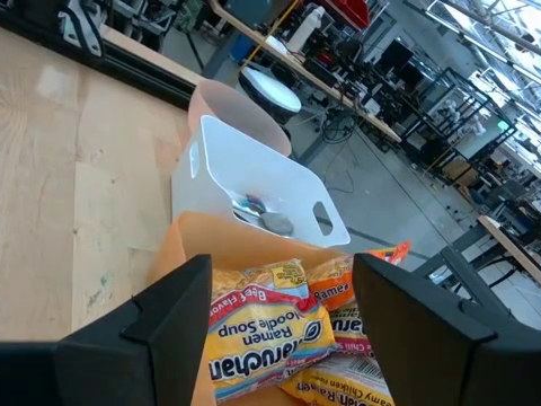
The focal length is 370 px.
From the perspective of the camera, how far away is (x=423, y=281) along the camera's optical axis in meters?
0.09

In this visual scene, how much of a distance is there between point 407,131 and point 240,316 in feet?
17.30

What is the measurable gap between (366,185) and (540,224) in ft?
5.75

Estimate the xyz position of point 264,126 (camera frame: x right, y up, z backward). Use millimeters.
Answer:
(-11, 126, -602)

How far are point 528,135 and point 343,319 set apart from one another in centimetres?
547.1

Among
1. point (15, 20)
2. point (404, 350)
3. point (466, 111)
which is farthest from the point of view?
point (466, 111)

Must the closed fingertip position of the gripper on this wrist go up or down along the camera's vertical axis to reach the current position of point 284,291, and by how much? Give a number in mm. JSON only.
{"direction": "down", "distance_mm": 54}

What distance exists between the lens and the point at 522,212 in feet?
8.68

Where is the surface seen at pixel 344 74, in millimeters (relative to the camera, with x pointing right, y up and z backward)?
(576, 1009, -2901)

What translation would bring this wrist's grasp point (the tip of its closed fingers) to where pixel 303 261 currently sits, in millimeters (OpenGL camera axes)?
(30, -41, -265)

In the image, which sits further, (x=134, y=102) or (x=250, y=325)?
(x=134, y=102)

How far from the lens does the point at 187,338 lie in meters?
0.08

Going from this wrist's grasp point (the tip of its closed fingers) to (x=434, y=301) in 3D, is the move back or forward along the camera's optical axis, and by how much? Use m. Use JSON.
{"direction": "back", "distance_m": 0.035}

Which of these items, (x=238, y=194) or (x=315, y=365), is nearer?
(x=315, y=365)

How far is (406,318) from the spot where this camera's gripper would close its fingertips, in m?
0.04

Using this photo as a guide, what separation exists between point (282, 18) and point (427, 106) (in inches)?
137.94

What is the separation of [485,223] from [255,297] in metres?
2.42

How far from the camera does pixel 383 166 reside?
197.70 inches

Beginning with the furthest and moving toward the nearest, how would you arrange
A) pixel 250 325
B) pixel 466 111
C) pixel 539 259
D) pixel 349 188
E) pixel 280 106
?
pixel 466 111 > pixel 349 188 > pixel 539 259 > pixel 280 106 > pixel 250 325

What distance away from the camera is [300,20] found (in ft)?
8.14

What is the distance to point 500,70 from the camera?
4.79m

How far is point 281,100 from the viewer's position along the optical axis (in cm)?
208.4

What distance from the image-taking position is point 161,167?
0.44 metres

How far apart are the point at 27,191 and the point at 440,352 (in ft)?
1.05

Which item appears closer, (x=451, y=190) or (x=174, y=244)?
(x=174, y=244)

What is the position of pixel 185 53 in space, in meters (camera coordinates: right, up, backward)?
(-0.787, 1.374, -3.285)

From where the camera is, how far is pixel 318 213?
0.50 m
